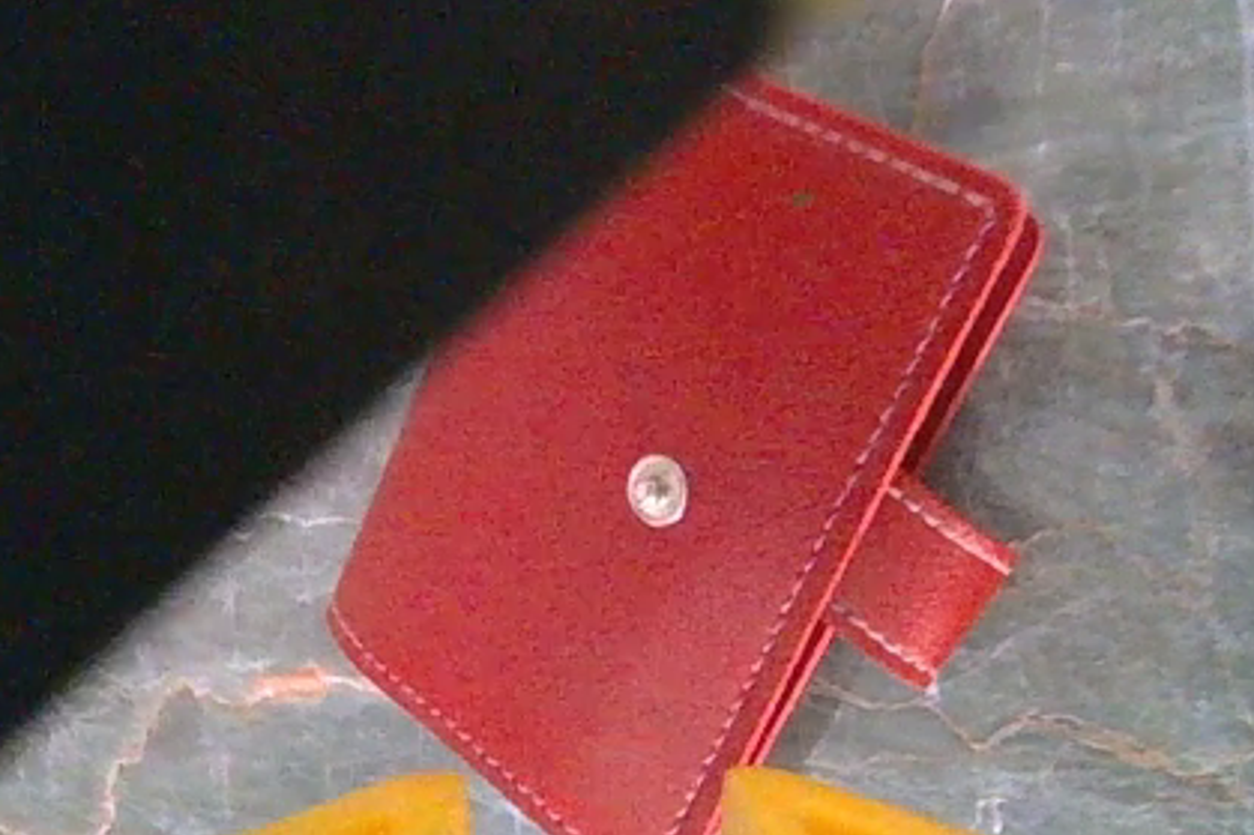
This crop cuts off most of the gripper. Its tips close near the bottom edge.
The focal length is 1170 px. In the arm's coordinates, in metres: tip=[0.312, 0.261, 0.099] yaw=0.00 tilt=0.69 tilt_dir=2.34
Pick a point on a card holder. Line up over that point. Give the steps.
Card holder: pixel (683, 483)
Spot straight below the gripper: (850, 661)
Offset right in the image: about -0.018 m
Offset up in the image: about 0.023 m
Image right, in the arm's axes = (cos(yaw), sin(yaw)) = (cos(0.00), sin(0.00)) = (1.000, 0.000)
Image up, in the arm's axes = (-sin(yaw), cos(yaw)) = (0.000, 1.000)
Move = offset right * image right + offset up * image up = -0.018 * (1.000, 0.000) + 0.023 * (0.000, 1.000) = (-0.018, 0.023) m
Goal = tip + move = (0.312, 0.261) + (-0.018, 0.023) = (0.294, 0.284) m
Distance to move = sqrt((-0.018)^2 + 0.023^2) = 0.029 m
Lined up before the move (within 0.02 m)? 0.029 >= 0.02, so no
